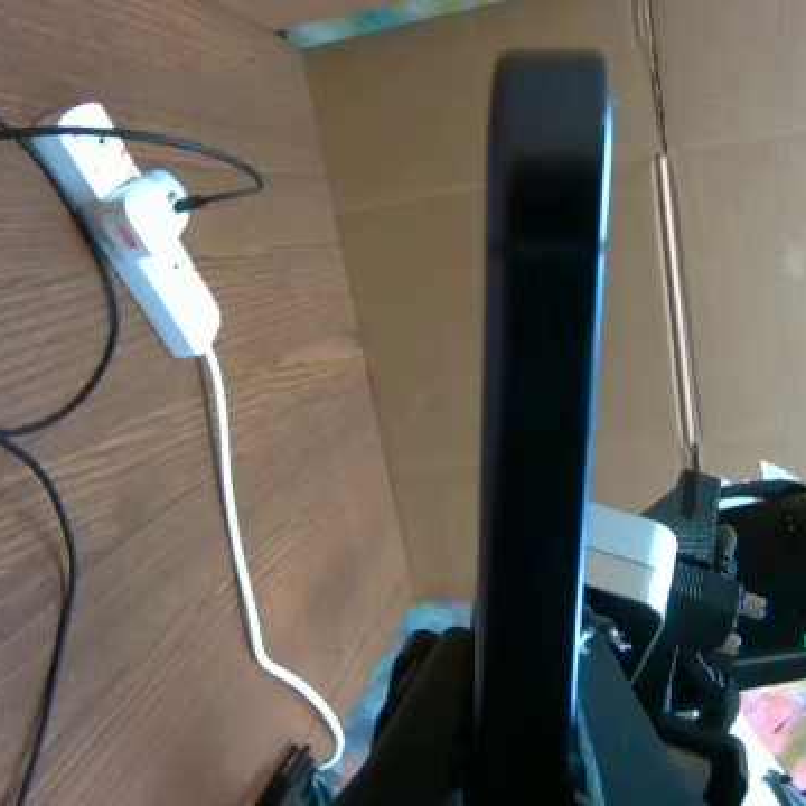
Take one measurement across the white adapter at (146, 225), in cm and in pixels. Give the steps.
Actual size ≈ 18.2 cm
Opposite edges: (88, 137), (217, 331)
Size in the image = sqrt((217 - 88)^2 + (331 - 137)^2) = 233 px
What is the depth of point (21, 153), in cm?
48.9
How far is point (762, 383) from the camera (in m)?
0.96
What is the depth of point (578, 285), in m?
0.06
